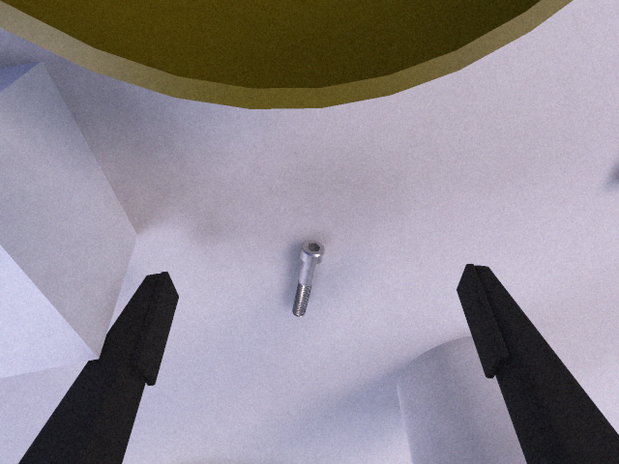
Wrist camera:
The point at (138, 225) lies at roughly 11.3 cm from the camera.
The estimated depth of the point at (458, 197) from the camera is 12.3 cm.
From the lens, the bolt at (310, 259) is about 12.1 cm away.
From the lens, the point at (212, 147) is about 10.1 cm away.
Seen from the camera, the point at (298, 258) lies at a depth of 13.0 cm.
